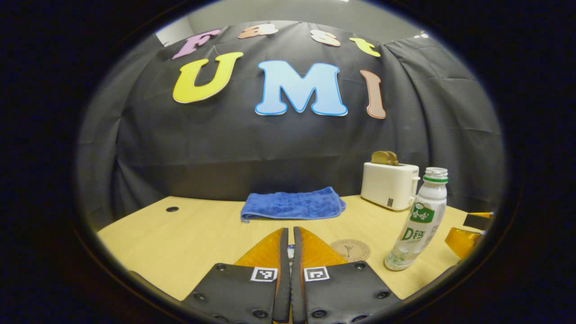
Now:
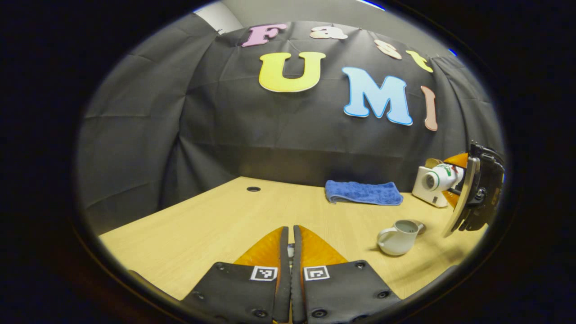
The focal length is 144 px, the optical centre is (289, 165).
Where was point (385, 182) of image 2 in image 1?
[322, 188]
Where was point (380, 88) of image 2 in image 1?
[303, 78]
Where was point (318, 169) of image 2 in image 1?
[240, 181]
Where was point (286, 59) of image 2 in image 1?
[202, 66]
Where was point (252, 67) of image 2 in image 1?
[171, 80]
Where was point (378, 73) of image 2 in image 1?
[304, 62]
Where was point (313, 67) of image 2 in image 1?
[225, 69]
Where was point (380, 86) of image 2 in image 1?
[303, 76]
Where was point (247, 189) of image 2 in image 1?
[166, 209]
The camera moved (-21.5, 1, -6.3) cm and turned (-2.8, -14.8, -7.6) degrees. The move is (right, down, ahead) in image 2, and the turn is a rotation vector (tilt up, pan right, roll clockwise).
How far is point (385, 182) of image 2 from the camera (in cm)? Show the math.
In image 1: (322, 188)
Lens distortion: too large to triangulate
Depth by eye ≈ 61.7 cm
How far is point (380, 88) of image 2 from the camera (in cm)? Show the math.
In image 1: (303, 78)
Lens distortion: too large to triangulate
Depth by eye ≈ 53.3 cm
